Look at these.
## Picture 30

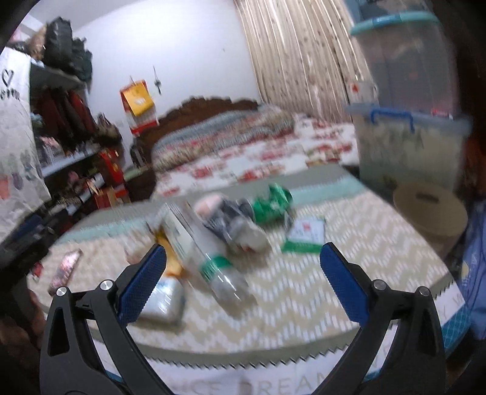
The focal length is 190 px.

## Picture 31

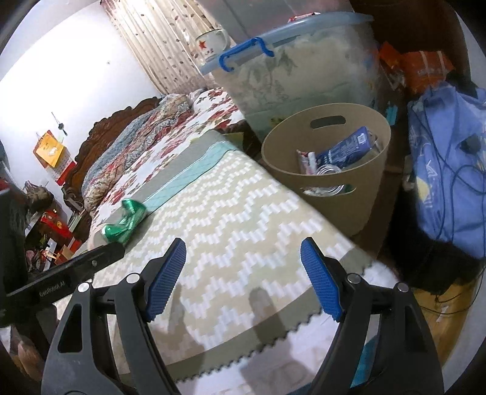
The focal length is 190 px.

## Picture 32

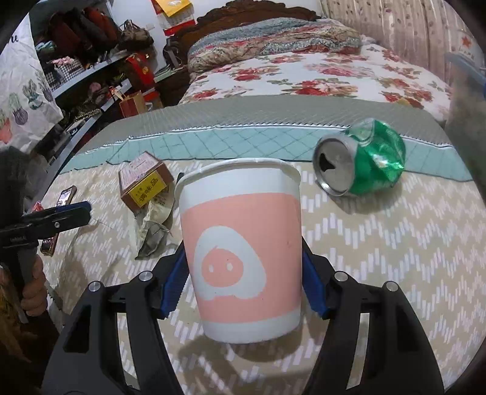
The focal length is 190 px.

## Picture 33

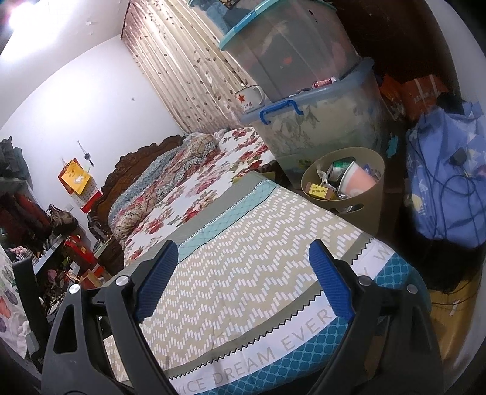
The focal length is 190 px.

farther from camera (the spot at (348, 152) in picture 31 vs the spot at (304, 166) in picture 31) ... spot at (304, 166) in picture 31
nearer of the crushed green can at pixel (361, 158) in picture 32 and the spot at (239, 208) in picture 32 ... spot at (239, 208) in picture 32
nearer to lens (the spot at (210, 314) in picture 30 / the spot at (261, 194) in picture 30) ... spot at (210, 314) in picture 30
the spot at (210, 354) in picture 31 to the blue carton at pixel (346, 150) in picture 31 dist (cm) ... 30.8
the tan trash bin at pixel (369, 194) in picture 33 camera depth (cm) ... 31.1
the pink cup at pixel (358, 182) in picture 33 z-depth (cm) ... 34.5
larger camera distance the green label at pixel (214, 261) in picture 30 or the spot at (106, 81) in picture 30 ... spot at (106, 81) in picture 30
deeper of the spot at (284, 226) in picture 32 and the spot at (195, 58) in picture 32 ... spot at (195, 58) in picture 32
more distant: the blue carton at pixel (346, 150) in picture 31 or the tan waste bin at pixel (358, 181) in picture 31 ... blue carton
